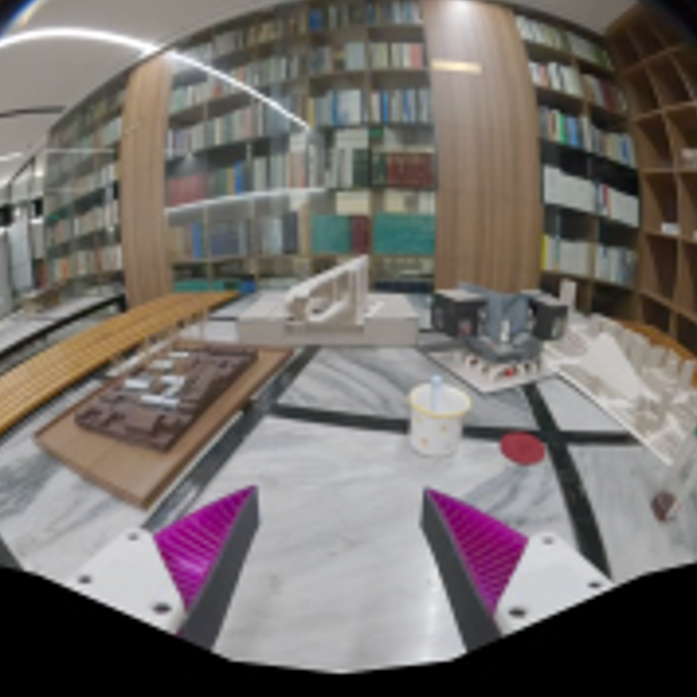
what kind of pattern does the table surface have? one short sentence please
it has grey, marble-like veining crossed by dark bands.
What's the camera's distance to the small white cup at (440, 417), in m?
0.494 meters
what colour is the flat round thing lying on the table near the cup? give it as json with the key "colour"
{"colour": "red"}
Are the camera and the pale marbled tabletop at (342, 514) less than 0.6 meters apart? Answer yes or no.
yes
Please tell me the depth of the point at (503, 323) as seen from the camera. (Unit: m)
0.772 meters
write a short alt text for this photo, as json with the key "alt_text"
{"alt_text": "a two-fingered gripper over a table with a cup and several architectural-style models, with tall bookshelves behind"}
